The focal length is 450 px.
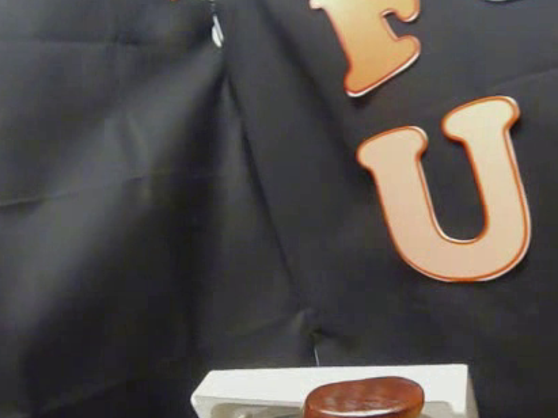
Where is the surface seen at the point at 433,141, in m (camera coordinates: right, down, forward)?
(0.258, -0.133, 0.693)

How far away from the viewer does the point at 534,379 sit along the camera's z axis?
0.58 meters

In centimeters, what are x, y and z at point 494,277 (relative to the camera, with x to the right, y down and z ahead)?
(34.9, 12.2, 63.4)

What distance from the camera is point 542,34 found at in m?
0.51

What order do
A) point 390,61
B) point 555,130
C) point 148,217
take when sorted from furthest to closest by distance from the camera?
point 148,217 → point 390,61 → point 555,130

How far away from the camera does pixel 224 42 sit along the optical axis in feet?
3.66

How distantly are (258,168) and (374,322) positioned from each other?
0.49m

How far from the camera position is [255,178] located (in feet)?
3.45

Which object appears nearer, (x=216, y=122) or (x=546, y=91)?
(x=546, y=91)

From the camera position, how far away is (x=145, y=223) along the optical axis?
83.4 centimetres

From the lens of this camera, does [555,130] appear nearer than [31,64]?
Yes

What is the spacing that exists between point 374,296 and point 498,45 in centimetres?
60.7

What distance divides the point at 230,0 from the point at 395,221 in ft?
2.79

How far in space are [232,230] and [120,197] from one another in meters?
0.27

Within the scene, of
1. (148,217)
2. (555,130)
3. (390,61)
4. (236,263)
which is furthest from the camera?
(236,263)

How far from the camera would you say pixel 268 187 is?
3.414 feet

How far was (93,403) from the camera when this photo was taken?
641 millimetres

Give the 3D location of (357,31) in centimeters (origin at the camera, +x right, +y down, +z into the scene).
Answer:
(14.5, -40.1, 78.5)

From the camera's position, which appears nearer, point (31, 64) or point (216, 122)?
point (31, 64)

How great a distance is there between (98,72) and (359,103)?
58.2 cm

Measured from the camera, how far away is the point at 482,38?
1.918ft

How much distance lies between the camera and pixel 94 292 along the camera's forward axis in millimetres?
720

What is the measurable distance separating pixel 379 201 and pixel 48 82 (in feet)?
2.46
